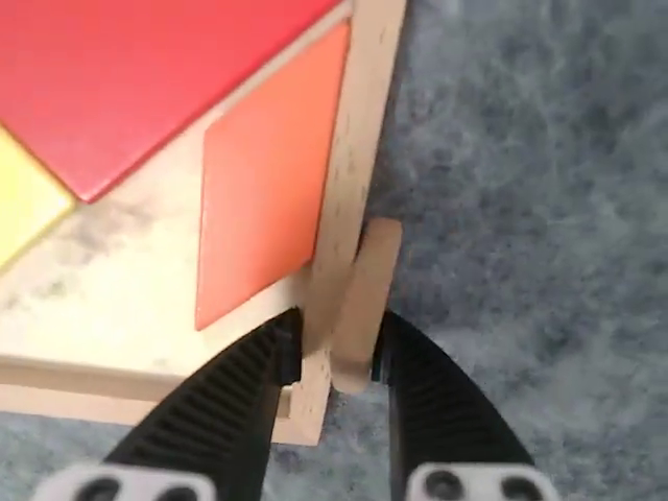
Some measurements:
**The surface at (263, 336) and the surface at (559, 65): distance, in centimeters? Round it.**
9 centimeters

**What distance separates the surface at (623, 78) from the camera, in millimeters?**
97 millimeters

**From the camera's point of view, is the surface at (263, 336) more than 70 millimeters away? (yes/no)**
yes

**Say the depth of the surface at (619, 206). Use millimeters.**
108 millimeters

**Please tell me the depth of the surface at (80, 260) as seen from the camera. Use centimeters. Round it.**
11 centimeters

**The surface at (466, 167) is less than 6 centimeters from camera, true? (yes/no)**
no

